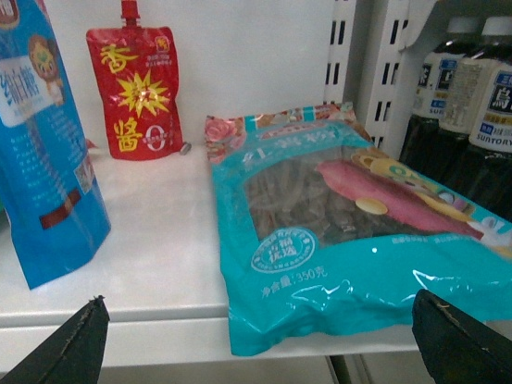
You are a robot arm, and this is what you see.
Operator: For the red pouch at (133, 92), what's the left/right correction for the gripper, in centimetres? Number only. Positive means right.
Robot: -11.2
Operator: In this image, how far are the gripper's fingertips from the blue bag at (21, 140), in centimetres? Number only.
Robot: 18.6
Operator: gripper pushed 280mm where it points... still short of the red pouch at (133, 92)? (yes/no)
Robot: yes
